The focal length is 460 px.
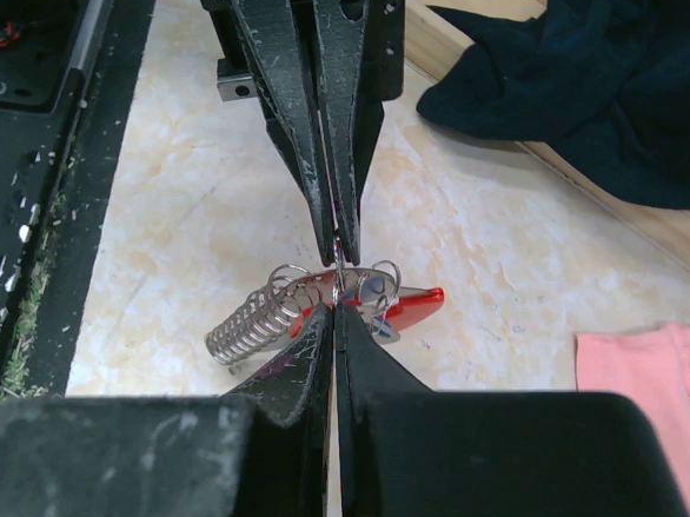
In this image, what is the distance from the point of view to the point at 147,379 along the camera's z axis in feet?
0.932

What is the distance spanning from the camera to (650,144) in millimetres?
369

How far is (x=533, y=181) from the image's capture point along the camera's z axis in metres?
0.428

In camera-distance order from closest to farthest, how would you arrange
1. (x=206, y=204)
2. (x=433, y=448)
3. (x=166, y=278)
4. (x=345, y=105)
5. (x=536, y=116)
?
(x=433, y=448)
(x=345, y=105)
(x=166, y=278)
(x=206, y=204)
(x=536, y=116)

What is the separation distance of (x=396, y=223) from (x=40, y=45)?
30.7 cm

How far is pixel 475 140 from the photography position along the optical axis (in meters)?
0.432

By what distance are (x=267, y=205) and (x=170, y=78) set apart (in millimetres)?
142

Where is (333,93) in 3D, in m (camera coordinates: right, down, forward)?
(-0.003, -0.051, 0.143)

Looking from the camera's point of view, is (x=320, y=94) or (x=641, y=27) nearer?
(x=320, y=94)

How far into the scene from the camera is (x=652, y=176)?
36.5cm

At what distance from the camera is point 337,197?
15.1 cm

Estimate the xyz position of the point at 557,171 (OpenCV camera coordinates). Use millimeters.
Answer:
(204, -84, 437)

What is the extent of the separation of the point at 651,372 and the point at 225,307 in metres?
0.327

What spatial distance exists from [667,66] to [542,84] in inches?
3.61

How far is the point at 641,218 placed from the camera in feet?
1.374

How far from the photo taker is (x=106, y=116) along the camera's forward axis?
364 millimetres

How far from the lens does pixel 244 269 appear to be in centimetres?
32.8

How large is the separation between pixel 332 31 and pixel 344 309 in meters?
0.083

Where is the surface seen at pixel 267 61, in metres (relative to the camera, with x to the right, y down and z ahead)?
(-0.024, -0.061, 0.141)

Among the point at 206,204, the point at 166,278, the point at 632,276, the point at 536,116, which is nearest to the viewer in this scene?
the point at 166,278

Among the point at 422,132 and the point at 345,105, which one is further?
the point at 422,132

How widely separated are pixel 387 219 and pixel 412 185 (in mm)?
44
